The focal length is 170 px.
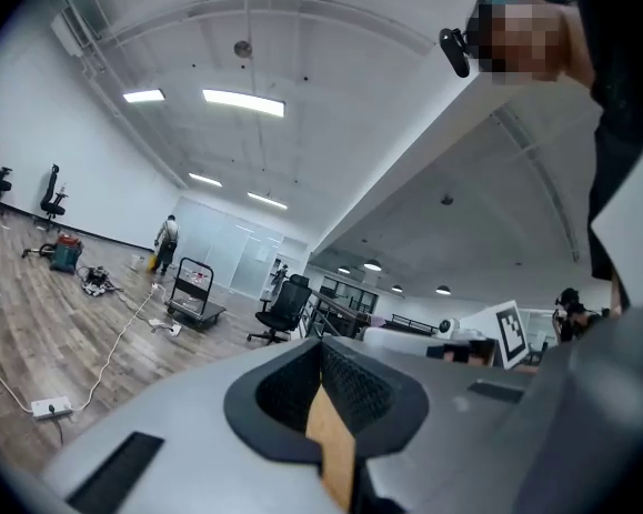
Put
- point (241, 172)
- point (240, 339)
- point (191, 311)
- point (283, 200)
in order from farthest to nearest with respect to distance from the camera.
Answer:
point (283, 200)
point (241, 172)
point (240, 339)
point (191, 311)

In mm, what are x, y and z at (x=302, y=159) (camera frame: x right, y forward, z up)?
(-444, 3674, 2352)

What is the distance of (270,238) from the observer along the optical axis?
5.634 metres

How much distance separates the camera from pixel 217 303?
3.189 meters

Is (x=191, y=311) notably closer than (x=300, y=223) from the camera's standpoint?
Yes

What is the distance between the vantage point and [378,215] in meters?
4.379

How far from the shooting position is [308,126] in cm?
270.8

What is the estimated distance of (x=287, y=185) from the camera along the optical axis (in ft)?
16.285

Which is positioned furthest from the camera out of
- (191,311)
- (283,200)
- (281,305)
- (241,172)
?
(283,200)

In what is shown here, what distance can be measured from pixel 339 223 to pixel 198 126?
4.439 meters

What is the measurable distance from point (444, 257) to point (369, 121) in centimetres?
482.2

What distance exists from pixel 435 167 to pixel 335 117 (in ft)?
6.320

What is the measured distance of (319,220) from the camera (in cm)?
607.1

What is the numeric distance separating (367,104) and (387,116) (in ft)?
1.162

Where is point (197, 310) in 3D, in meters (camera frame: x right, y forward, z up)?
(-1.649, 1.871, -0.718)

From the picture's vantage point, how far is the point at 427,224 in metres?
3.942

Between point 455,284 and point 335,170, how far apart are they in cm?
604.8

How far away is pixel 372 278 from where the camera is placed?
7.043 meters

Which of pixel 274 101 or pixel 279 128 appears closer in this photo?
pixel 274 101

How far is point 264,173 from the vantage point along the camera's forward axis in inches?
182.71

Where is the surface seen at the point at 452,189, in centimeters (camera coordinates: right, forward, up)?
(252.2, 263.4, 129.0)

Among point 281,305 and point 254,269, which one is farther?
point 254,269

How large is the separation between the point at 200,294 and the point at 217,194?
5.123 meters
